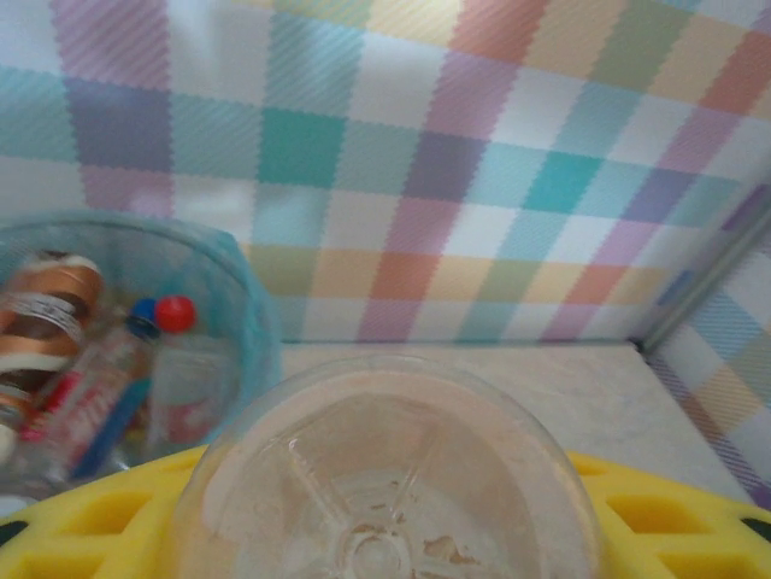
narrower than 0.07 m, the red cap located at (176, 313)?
yes
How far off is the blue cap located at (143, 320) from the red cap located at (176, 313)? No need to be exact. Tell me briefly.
About 0.03 m.
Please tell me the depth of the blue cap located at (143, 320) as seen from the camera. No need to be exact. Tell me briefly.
The blue cap located at (143, 320) sits about 0.38 m away.
